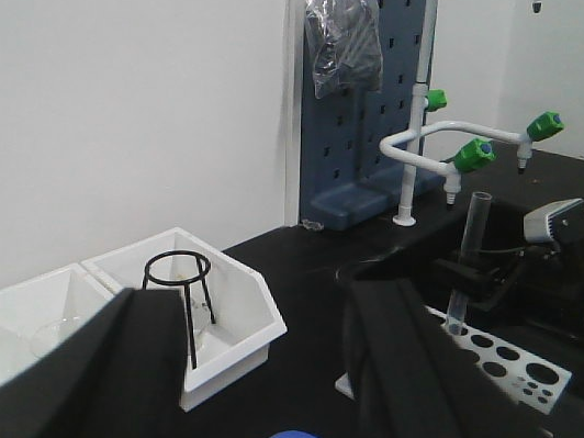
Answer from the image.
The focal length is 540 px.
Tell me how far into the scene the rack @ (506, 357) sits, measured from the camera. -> 61.7 centimeters
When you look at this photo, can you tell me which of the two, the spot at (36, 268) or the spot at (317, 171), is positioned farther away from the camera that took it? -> The spot at (317, 171)
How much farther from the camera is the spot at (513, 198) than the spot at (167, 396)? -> 114.0 centimeters
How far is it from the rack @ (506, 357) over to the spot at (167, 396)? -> 59.2 centimeters
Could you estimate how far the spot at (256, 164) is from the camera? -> 97.0 centimeters
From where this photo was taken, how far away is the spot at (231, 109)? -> 88.6 centimeters
